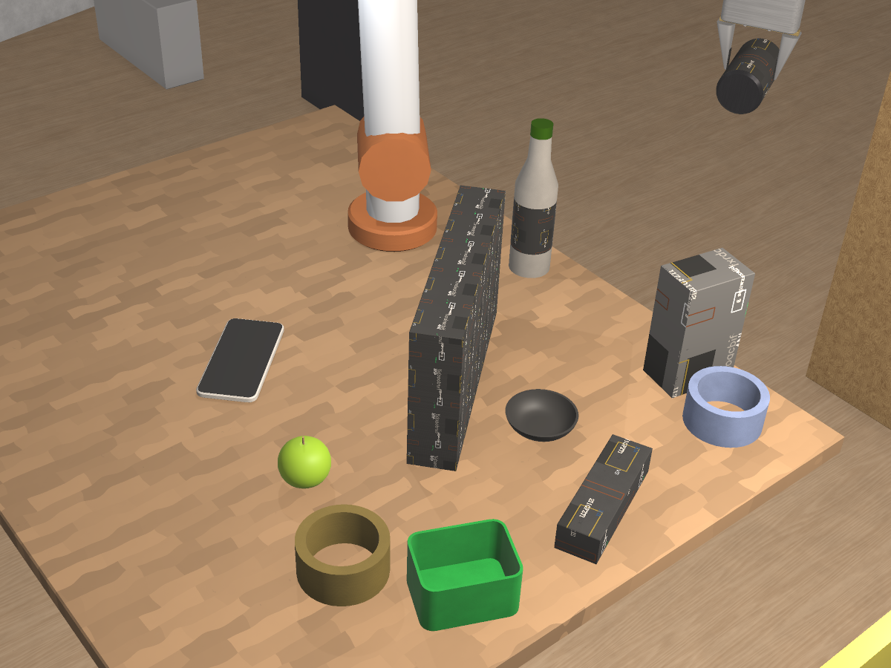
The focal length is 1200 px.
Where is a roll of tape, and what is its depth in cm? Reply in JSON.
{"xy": [338, 531], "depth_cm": 129.1}
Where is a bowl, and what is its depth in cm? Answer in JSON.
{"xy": [541, 415], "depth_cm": 147.7}
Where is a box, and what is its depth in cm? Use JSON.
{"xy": [696, 318], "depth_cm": 144.9}
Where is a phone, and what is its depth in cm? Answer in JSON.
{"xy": [240, 361], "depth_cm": 153.5}
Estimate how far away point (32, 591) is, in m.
2.26
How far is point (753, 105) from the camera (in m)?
1.66
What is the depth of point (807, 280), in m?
3.19
